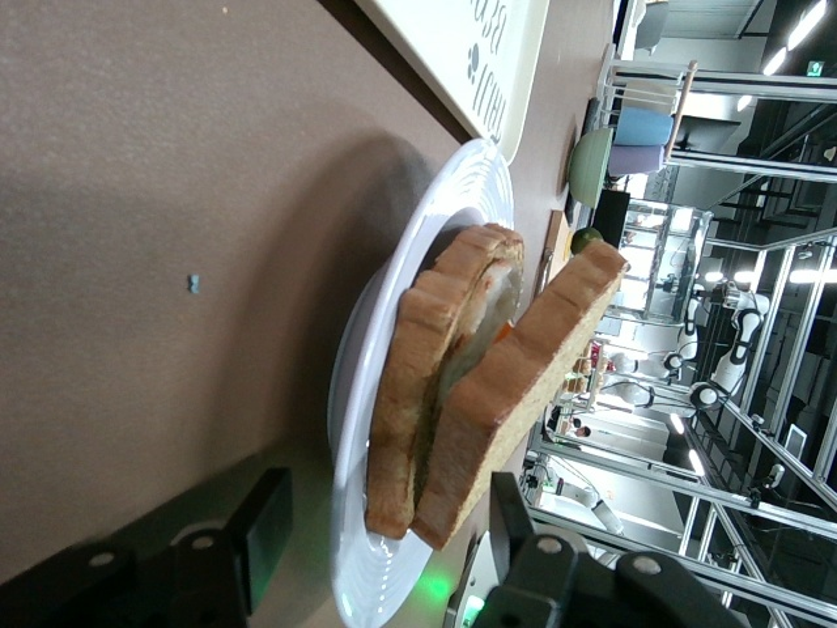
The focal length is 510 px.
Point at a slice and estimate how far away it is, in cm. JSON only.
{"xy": [492, 406], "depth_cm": 16.2}
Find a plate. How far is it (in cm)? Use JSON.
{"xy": [375, 569], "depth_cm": 20.1}
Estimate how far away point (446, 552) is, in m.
0.539
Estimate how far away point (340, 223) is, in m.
0.181
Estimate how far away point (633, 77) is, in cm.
107.7
